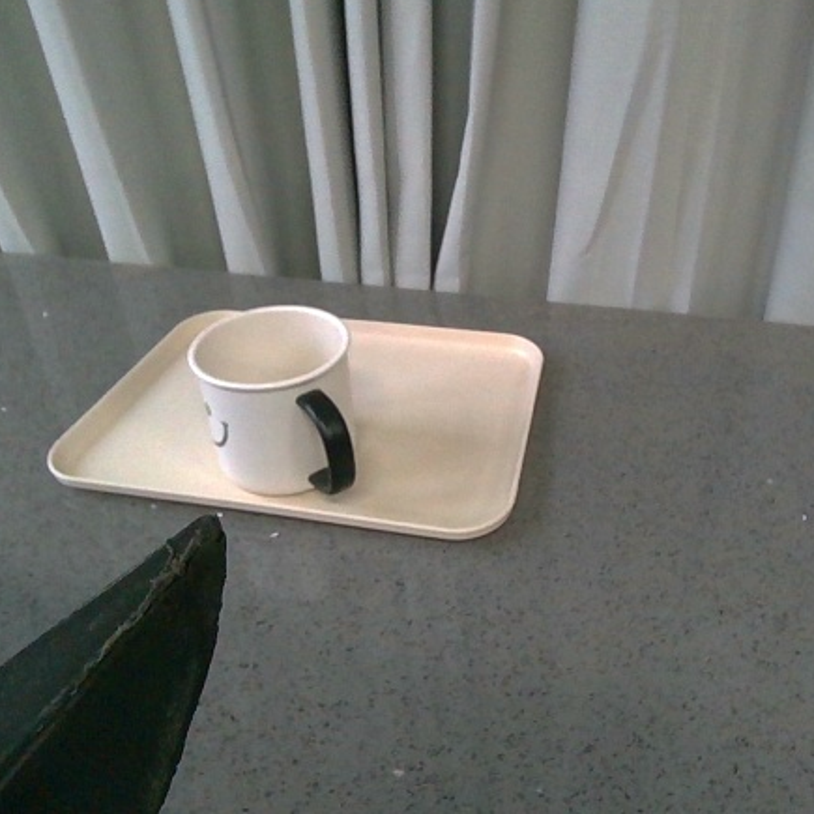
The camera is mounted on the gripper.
To be level with the mug, the gripper must still advance 336 mm.
With respect to the gripper tips, the lateral displacement of the mug is 137 mm to the left.
